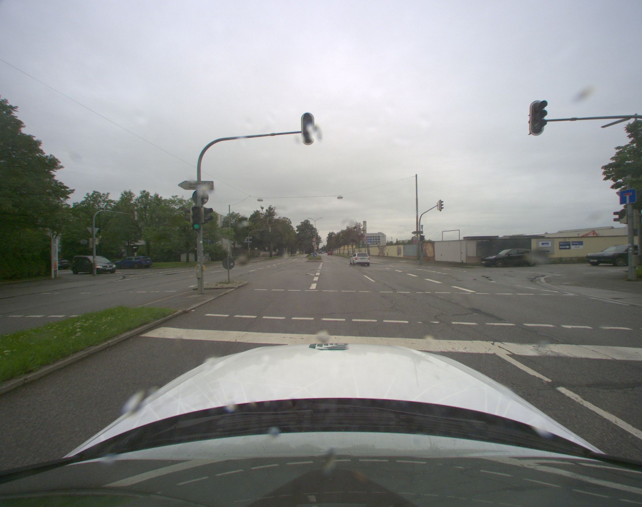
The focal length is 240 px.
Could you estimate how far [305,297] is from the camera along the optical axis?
8075 millimetres

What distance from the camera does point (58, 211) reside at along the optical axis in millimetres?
15299

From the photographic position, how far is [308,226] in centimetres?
7281

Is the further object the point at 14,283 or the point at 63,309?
the point at 14,283

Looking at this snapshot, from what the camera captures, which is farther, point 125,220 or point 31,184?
point 125,220

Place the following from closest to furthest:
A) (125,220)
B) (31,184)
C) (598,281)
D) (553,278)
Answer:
(598,281)
(553,278)
(31,184)
(125,220)

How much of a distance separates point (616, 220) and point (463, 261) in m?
14.3

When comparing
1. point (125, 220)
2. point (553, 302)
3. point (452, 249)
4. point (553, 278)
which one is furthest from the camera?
point (125, 220)

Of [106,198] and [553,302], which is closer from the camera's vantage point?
[553,302]

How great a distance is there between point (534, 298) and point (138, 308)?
11.3 m

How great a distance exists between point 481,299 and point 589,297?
3.58m

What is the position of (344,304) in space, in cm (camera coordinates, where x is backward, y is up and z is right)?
(-709, -152, 57)

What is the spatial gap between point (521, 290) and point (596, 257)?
18.5 metres

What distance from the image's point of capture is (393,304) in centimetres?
686

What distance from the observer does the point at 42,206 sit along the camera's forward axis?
14.0 meters

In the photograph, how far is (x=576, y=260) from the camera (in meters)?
24.7

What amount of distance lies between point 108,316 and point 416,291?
355 inches

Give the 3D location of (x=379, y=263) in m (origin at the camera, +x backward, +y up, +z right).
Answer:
(-29.39, -1.36, 6.59)

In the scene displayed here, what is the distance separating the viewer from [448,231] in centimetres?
2585

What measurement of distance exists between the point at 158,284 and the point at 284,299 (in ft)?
33.3

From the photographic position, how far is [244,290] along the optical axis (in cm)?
942

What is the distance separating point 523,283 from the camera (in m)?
11.1

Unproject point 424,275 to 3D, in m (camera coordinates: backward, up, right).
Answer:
(-15.05, -1.46, 6.20)
